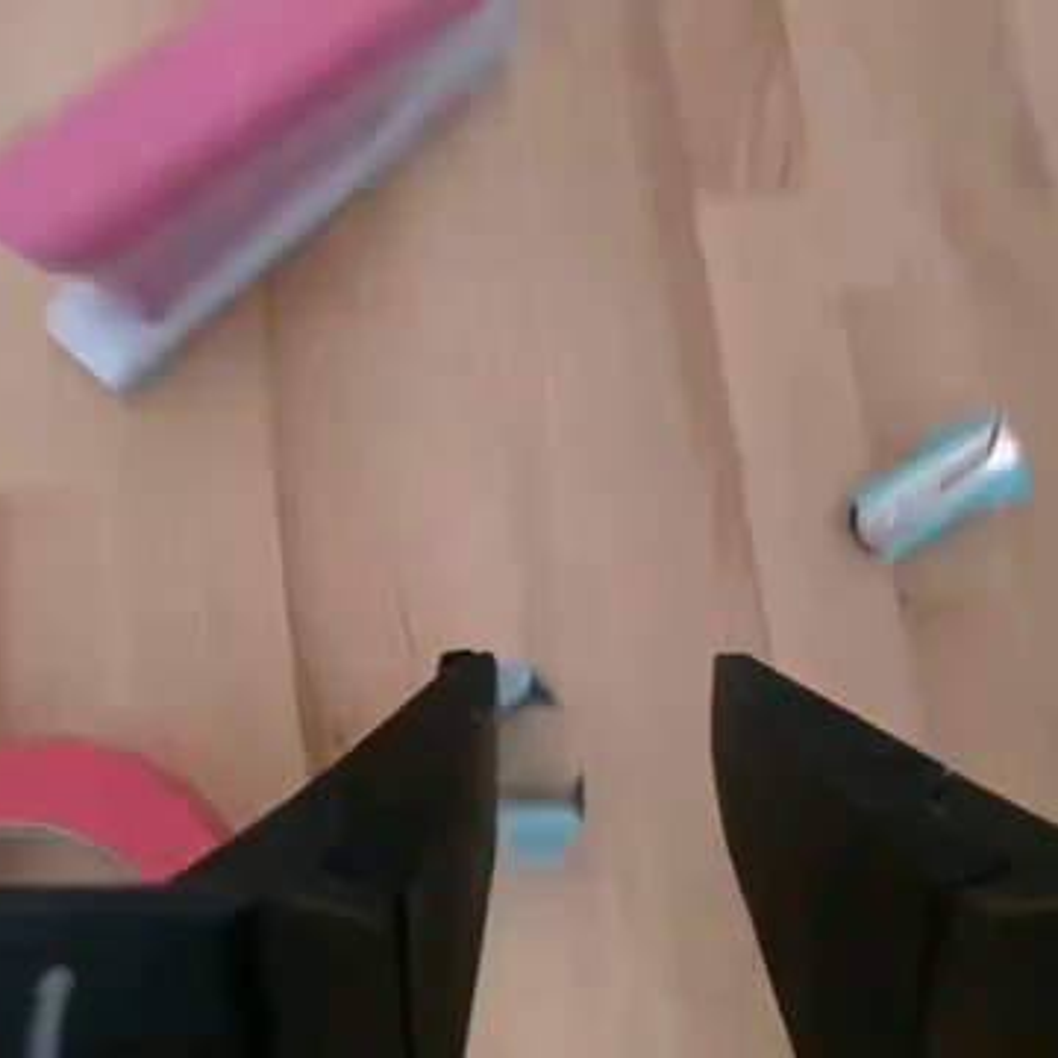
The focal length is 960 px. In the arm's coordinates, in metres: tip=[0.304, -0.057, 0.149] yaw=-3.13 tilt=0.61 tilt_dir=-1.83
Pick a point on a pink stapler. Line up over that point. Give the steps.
Pink stapler: pixel (230, 168)
Going straight down, the gripper lands at: (460, 740)
Offset right in the picture: about -0.062 m
Offset up in the picture: about 0.125 m
Picture right, in the arm's axes = (cos(yaw), sin(yaw)) = (cos(-3.13), sin(-3.13)) = (-1.000, -0.012)
Picture up, in the arm's axes = (-sin(yaw), cos(yaw)) = (0.012, -1.000)
Move = offset right * picture right + offset up * picture up = -0.062 * (-1.000, -0.012) + 0.125 * (0.012, -1.000) = (0.064, -0.124) m
Goal = tip + move = (0.304, -0.057) + (0.064, -0.124) = (0.368, -0.181) m
Length of the move = sqrt(0.064^2 + (-0.124)^2) = 0.140 m
Already lined up (within 0.02 m)? 0.140 >= 0.02, so no
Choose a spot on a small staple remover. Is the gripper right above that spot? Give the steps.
Small staple remover: pixel (539, 836)
Going straight down, the gripper lands at: (460, 740)
Offset right in the picture: about 0.018 m
Offset up in the picture: about -0.023 m
Picture right, in the arm's axes = (cos(yaw), sin(yaw)) = (cos(-3.13), sin(-3.13)) = (-1.000, -0.012)
Picture up, in the arm's axes = (-sin(yaw), cos(yaw)) = (0.012, -1.000)
Move = offset right * picture right + offset up * picture up = 0.018 * (-1.000, -0.012) + (-0.023) * (0.012, -1.000) = (-0.018, 0.023) m
Goal = tip + move = (0.304, -0.057) + (-0.018, 0.023) = (0.286, -0.034) m
Length of the move = sqrt((-0.018)^2 + 0.023^2) = 0.029 m
Lined up (within 0.02 m)? 0.029 >= 0.02, so no
